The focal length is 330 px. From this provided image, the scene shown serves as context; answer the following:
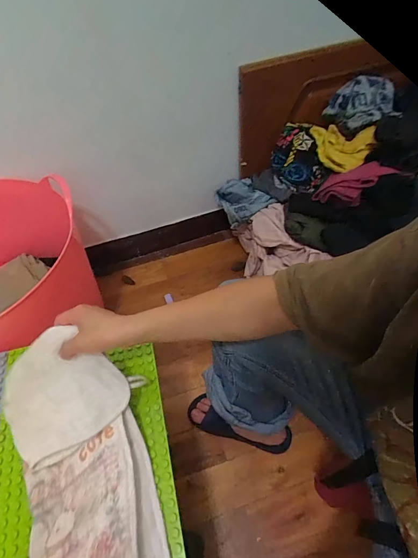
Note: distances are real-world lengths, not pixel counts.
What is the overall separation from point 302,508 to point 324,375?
1.319ft

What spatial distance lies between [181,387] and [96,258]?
1.534ft

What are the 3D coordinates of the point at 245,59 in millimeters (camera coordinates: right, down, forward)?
(78, -472, 715)

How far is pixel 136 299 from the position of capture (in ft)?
3.272

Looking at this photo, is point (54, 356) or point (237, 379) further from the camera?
point (237, 379)

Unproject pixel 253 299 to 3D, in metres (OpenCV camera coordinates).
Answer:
(0.055, 0.025, 0.408)

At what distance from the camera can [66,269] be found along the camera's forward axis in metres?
0.815

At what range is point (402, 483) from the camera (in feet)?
1.194

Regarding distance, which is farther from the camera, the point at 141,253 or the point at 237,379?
the point at 141,253

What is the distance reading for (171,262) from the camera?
103.9cm

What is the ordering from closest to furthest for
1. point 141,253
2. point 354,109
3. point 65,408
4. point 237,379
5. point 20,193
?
point 65,408
point 237,379
point 20,193
point 354,109
point 141,253

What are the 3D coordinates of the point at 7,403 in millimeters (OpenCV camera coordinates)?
(-270, 168, 445)

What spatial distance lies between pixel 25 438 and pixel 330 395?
1.366ft

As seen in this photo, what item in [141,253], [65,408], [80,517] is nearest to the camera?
[80,517]

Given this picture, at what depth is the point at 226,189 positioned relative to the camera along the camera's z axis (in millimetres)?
914

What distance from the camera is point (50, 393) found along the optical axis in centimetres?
45.3

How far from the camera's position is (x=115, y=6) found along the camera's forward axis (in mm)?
392

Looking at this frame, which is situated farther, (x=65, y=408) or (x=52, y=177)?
(x=52, y=177)

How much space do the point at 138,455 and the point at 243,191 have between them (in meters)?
0.684

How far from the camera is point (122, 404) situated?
46.8 centimetres

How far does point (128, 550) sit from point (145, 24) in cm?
60.4

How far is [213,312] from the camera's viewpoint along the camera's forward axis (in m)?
0.417

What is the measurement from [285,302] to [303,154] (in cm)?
60.8
